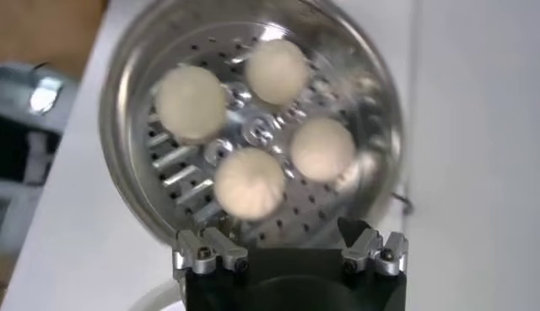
**Question:** Looking at this photo, what's the depth of point (390, 62)? (Unit: m) Digits only.
**Answer:** 0.548

**Question:** More than 2 m between the camera and point (28, 172)?
**Answer:** no

**Question:** Find the depth of point (51, 290). (Unit: m) Digits only.
**Answer:** 0.369

**Question:** i need the depth for point (90, 280)
(Unit: m) Digits only.
**Answer:** 0.380

